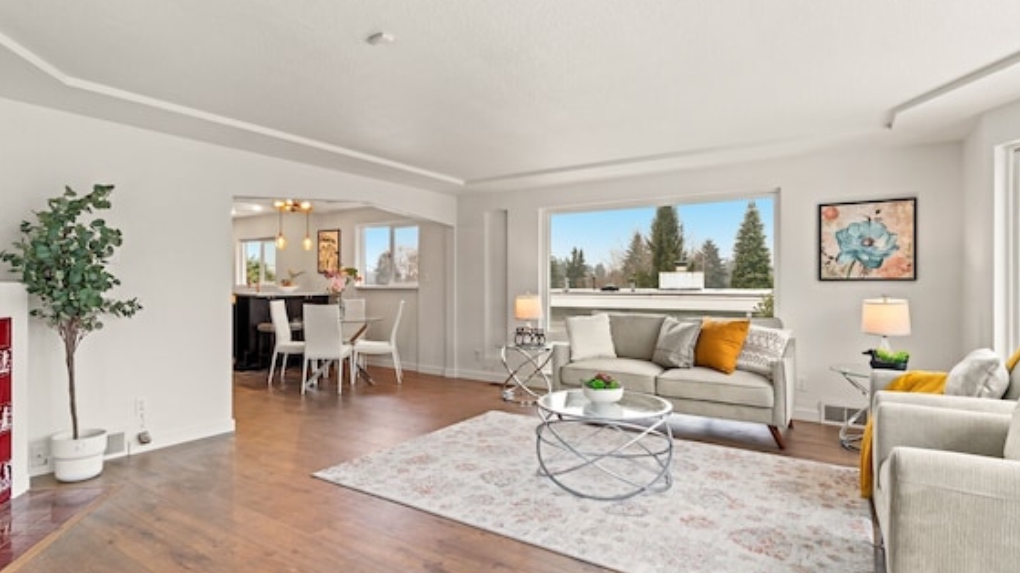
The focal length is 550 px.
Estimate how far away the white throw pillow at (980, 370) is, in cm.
270.9
